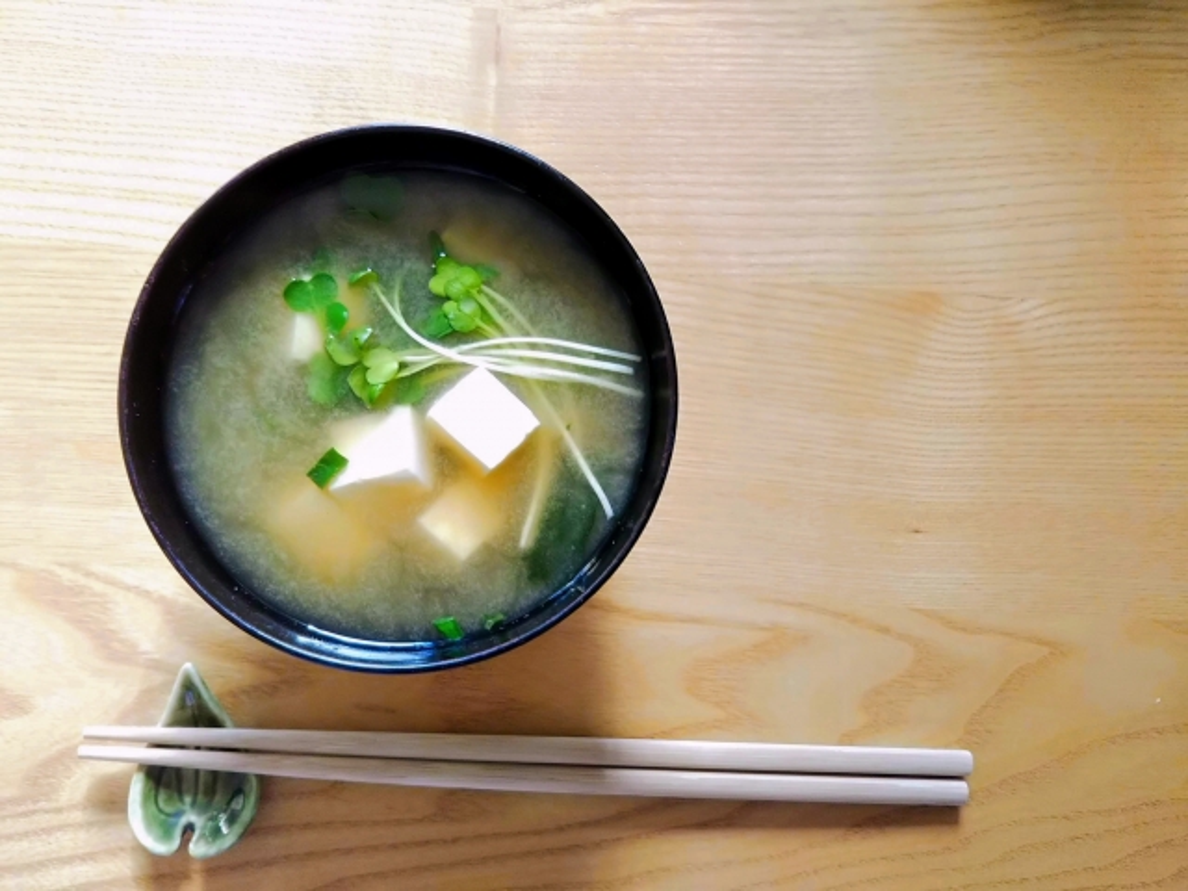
Measured from the camera, the pair of chopsticks is 39.0 cm away.
The direct distance between the wooden chopstick near (561, 774) and the tofu chunk near (320, 533) works out to 8.5 cm.
The direct distance between the spot at pixel (934, 609) and the black bowl near (225, 231) works out to 19.9 cm.
The real-world distance between the spot at pixel (177, 741) and the pair of chopsticks near (561, 765) is approximately 9.4 cm.
The distance from the camera to the black bowl is 35.7 cm.
The Euclidean distance from the spot at pixel (455, 509) to the spot at pixel (426, 717) measures 6.3 cm.
The spot at pixel (455, 509) lies at roughly 36.6 cm from the camera.
